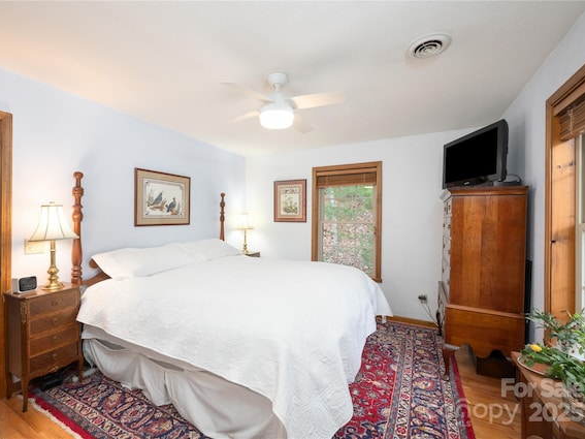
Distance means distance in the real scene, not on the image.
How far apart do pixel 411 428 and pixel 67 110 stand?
3.59 m

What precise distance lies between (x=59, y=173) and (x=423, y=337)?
13.2 feet

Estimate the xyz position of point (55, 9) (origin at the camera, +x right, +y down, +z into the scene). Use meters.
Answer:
(-1.25, -1.10, 1.35)

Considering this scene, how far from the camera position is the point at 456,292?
2.29m

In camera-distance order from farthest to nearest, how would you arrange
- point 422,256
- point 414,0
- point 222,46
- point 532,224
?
point 422,256 → point 532,224 → point 222,46 → point 414,0

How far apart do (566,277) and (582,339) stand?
2.40 feet

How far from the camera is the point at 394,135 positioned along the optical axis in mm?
3595

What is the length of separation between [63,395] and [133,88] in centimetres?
247

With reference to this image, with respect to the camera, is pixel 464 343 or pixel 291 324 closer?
pixel 291 324

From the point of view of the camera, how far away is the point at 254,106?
8.50ft

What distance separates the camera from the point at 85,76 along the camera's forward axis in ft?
6.58

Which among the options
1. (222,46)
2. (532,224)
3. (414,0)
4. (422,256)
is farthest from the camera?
(422,256)

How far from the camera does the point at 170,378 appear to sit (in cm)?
182

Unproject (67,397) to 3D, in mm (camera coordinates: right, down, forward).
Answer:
(-1679, 1322, 1918)

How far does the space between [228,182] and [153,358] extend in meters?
2.90

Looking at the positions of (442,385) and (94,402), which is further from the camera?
(442,385)

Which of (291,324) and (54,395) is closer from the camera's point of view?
(291,324)

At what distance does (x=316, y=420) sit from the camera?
133 cm

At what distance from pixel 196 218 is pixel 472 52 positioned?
10.9ft

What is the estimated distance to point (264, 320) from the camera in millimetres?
1491

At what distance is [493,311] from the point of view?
2164 millimetres

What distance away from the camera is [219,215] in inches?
163

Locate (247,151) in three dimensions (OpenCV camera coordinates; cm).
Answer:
(-75, -110, 432)
